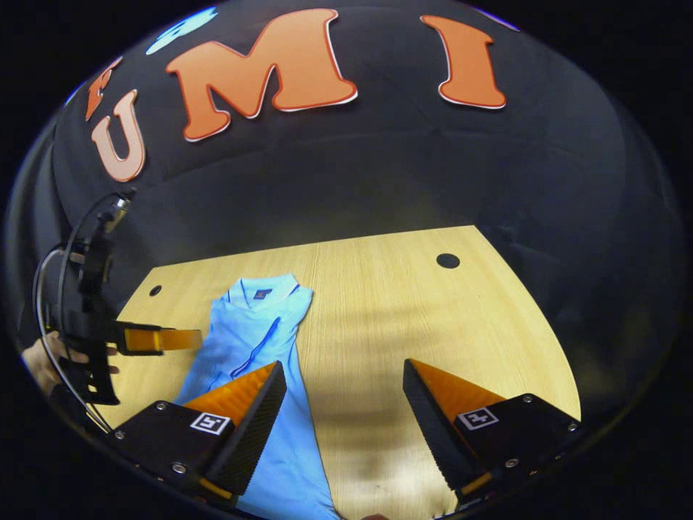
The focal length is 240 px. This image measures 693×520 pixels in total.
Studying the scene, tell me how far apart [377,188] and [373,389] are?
0.44 metres

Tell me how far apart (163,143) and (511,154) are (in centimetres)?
80.1

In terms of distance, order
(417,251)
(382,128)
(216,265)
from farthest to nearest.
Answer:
(216,265) > (417,251) > (382,128)

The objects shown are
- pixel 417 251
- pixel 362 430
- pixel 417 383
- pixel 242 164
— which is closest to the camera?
pixel 417 383

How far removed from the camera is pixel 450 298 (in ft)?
1.27

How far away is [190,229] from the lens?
0.55 metres

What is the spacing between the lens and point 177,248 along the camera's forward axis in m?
0.60

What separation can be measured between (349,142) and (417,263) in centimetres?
31.8

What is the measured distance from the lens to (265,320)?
0.40 m

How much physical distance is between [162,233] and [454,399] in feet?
2.57

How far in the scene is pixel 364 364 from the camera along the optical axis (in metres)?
0.31

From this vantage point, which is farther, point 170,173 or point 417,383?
point 170,173

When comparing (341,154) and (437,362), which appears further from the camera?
(341,154)

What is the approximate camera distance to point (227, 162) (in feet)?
1.34

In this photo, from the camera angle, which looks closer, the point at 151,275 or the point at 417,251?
the point at 417,251

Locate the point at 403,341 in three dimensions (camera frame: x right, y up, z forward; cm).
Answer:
(8.9, -14.3, 33.1)

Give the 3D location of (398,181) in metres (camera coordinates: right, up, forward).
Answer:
(0.113, 0.194, 0.471)

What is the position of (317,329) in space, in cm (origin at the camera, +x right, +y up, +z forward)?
(-5.0, -13.5, 37.8)

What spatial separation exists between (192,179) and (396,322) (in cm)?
56.0

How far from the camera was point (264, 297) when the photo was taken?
1.512ft

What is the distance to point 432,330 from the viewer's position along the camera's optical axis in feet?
1.11

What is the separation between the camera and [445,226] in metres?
0.58

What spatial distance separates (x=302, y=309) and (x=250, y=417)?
13.58 inches
